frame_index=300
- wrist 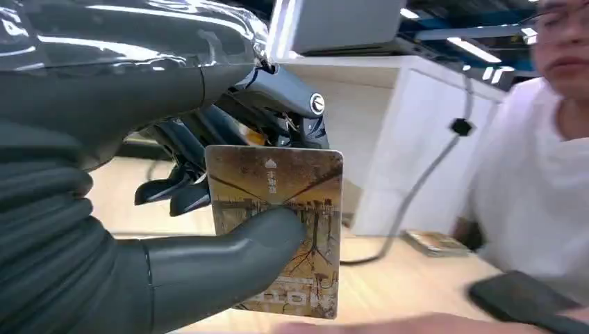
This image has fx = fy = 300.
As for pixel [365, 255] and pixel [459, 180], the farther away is pixel [459, 180].
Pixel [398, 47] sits 392 mm from the camera.
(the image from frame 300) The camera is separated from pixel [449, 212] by 513 mm.
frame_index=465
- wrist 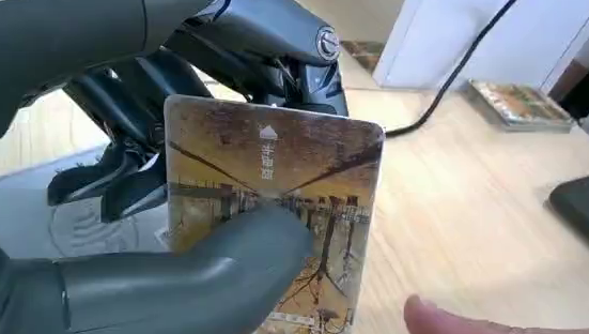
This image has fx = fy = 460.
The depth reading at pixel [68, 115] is 236 mm.
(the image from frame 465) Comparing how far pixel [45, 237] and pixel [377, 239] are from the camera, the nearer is pixel [45, 237].
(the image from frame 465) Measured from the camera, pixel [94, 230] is 186 mm away.
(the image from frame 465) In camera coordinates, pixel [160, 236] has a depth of 194 mm.
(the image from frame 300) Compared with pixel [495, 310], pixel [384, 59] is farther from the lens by 101 mm.
